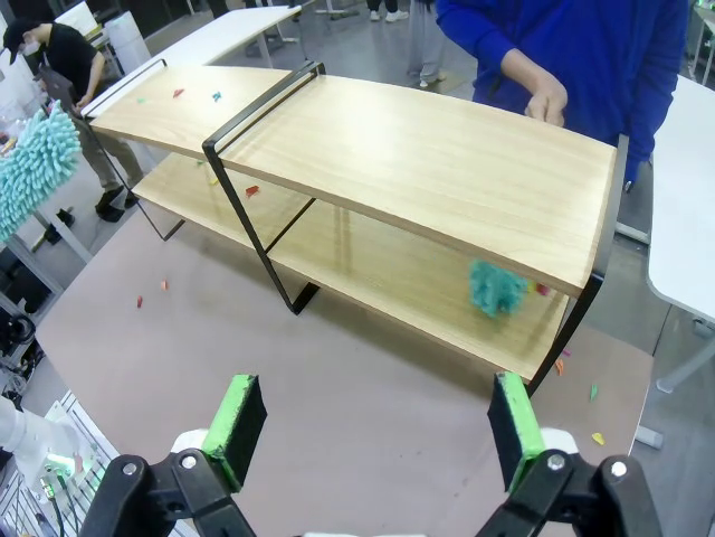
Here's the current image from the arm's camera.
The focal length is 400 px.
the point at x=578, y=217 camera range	12 in
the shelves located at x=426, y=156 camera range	15 in
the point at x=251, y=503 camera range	20 in
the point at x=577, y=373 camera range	21 in
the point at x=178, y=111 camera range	21 in
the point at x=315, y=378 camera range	25 in
